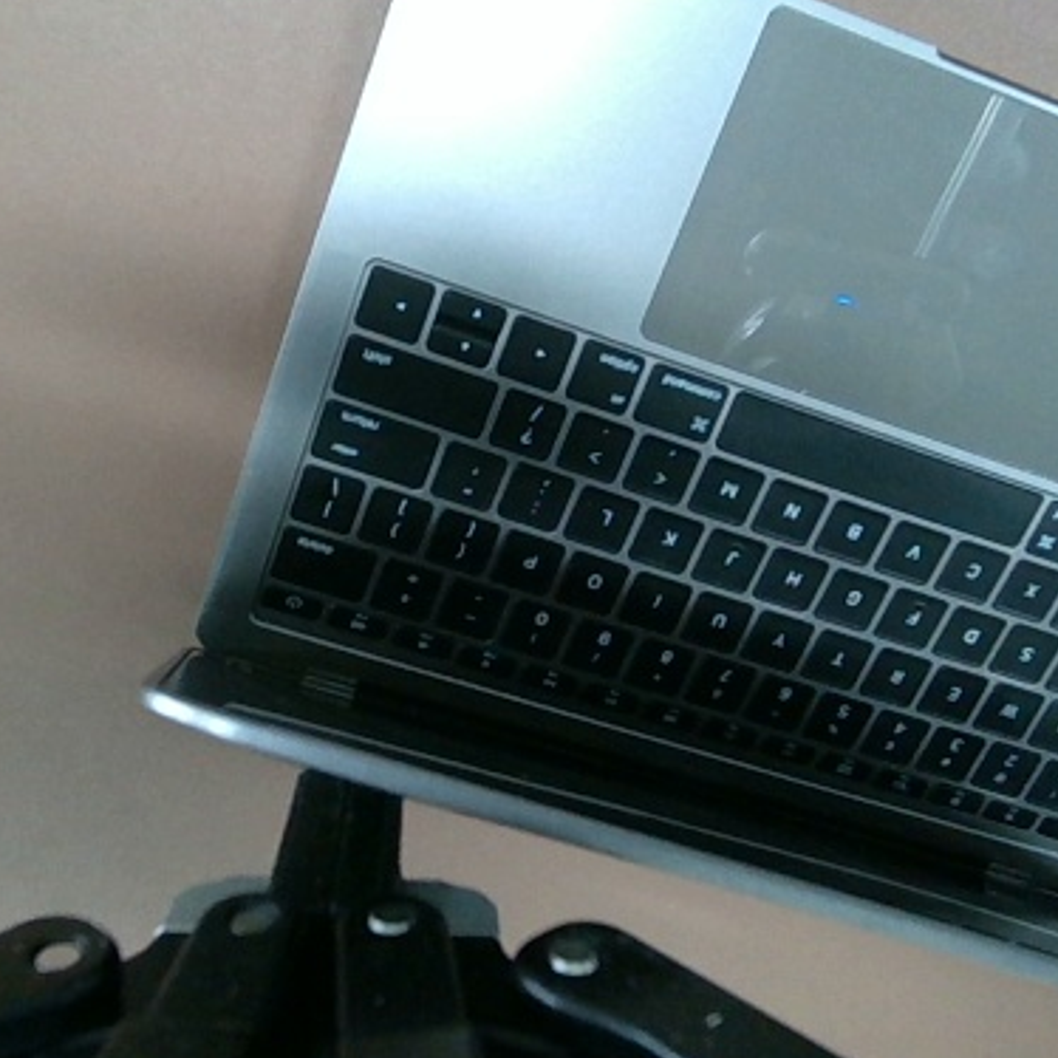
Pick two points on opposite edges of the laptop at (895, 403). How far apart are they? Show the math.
True size ≈ 20.3 cm
Edge pixels: (724, 884), (1009, 84)
Size in pixels = √((1009 − 724)² + (884 − 84)²) = 849 px
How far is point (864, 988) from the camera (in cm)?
35.5
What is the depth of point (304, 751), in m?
0.234
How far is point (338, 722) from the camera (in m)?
0.264
